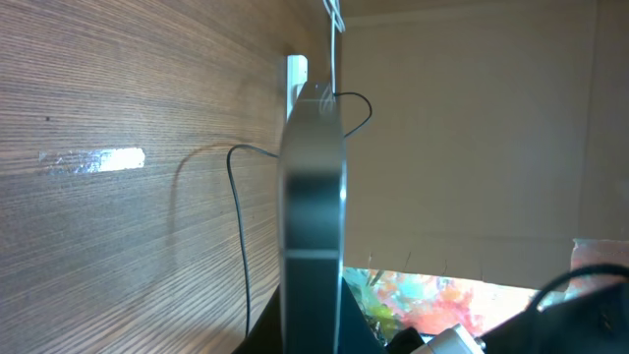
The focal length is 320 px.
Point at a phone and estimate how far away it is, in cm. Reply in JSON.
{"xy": [314, 198], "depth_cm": 5.4}
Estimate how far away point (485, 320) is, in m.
2.31
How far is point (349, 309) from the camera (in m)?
0.07
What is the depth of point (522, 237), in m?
0.87
